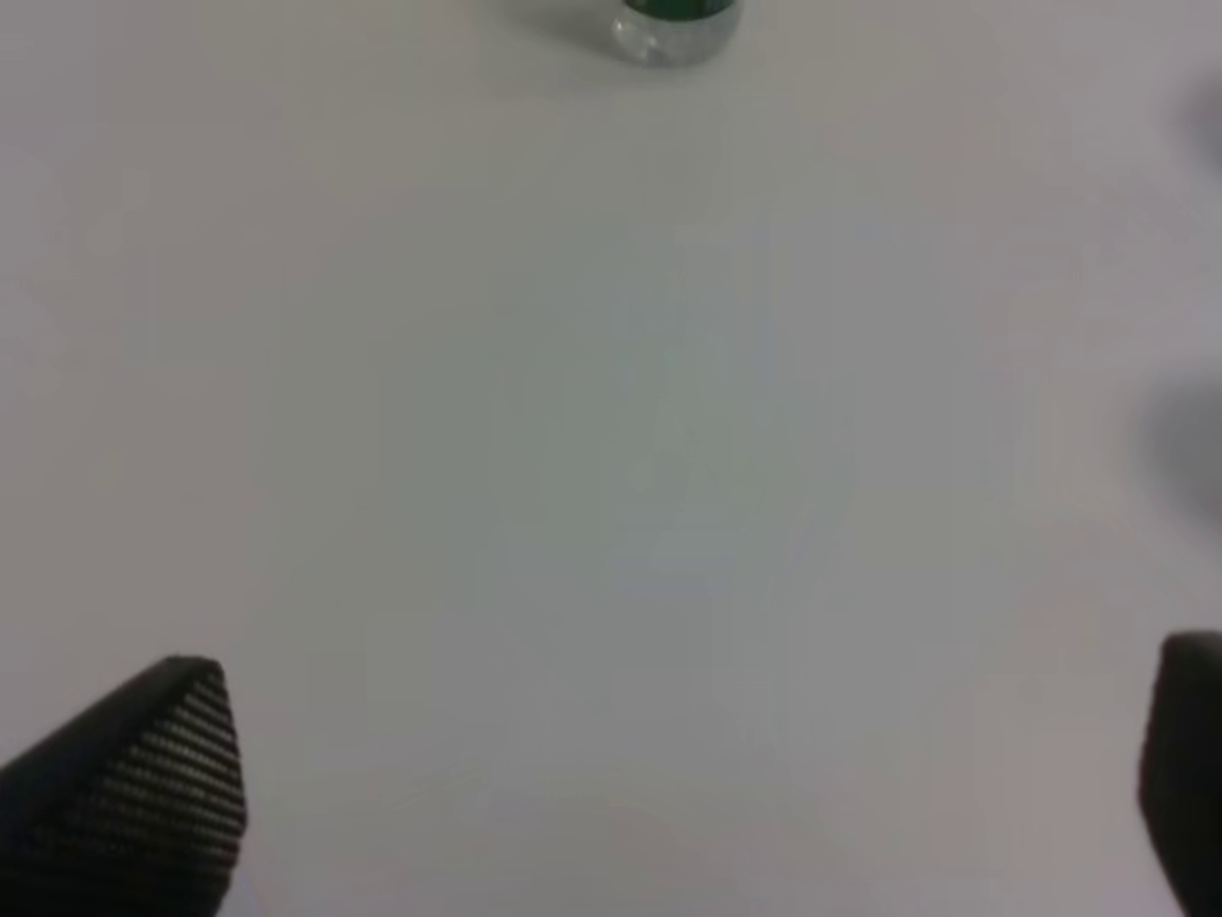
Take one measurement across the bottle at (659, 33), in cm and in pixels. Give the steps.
Physical size: about 4.8 cm
Edges: (615, 33), (732, 33)
Size in the image = 732 - 615 = 117 px
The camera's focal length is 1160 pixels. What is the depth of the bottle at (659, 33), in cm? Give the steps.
Depth = focal length * physical size / size in the image = 1160 * 4.8 / 117 = 47.6 cm
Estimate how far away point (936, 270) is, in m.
0.41
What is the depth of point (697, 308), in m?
0.40
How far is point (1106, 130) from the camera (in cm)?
45.8
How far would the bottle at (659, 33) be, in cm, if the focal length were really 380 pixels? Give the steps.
Depth = focal length * physical size / size in the image = 380 * 4.8 / 117 = 15.6 cm
